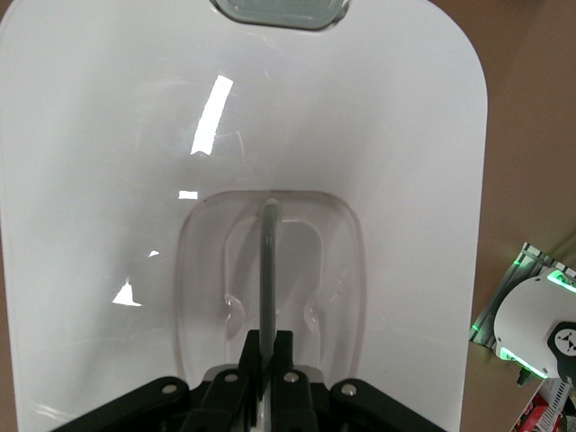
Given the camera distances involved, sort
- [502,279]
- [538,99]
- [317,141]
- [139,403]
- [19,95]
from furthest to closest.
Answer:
[502,279] → [538,99] → [317,141] → [19,95] → [139,403]

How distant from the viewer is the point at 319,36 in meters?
0.181

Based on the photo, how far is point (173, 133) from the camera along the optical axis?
183 mm

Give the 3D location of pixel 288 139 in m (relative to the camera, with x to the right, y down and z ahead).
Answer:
(-0.001, -0.045, 0.196)

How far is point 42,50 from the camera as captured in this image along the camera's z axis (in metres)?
0.149

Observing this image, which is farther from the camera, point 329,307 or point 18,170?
point 329,307

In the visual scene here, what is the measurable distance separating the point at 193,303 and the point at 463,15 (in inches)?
17.77

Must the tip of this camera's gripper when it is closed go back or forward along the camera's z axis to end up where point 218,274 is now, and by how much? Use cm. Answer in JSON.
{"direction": "forward", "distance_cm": 3.4}

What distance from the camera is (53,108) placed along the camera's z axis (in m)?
0.159

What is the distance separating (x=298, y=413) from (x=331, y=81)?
16.2cm

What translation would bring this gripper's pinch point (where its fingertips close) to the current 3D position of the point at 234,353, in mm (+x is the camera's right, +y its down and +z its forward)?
(-22, 13, 33)

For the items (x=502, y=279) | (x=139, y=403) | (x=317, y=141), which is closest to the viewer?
(x=139, y=403)

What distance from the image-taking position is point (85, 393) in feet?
0.594

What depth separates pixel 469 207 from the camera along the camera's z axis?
8.35 inches

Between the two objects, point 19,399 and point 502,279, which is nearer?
point 19,399

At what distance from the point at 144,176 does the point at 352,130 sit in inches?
4.63

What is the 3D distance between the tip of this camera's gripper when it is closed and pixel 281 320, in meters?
0.044

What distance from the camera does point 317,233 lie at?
0.209m

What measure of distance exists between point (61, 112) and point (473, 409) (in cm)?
79.4

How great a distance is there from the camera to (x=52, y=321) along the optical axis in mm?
176

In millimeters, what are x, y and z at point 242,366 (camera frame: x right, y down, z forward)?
(-18, 54, 128)

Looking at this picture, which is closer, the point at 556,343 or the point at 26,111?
the point at 26,111

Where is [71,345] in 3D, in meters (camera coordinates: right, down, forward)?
(-0.114, 0.065, 0.180)

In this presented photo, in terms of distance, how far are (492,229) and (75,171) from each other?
55.1 cm

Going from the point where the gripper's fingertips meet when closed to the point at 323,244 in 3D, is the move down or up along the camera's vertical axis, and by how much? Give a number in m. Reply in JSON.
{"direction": "up", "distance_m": 0.047}

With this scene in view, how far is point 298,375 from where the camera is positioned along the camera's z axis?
0.390 feet

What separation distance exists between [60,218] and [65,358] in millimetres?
73
